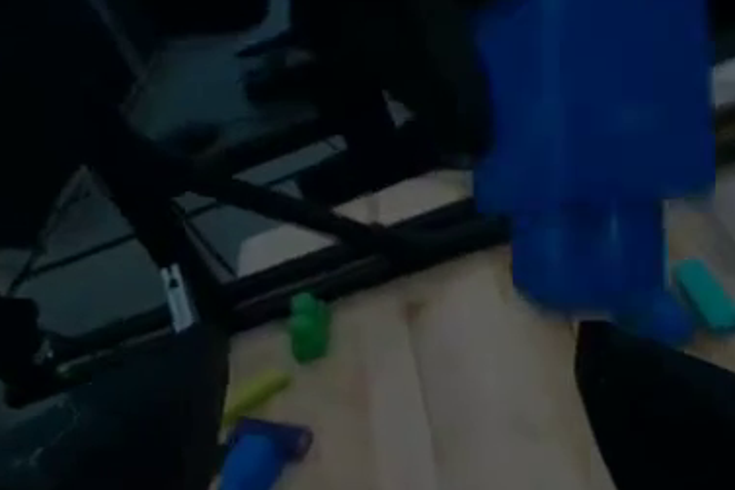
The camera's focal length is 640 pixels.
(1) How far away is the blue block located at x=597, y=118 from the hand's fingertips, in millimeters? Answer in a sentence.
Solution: I estimate 49 millimetres.
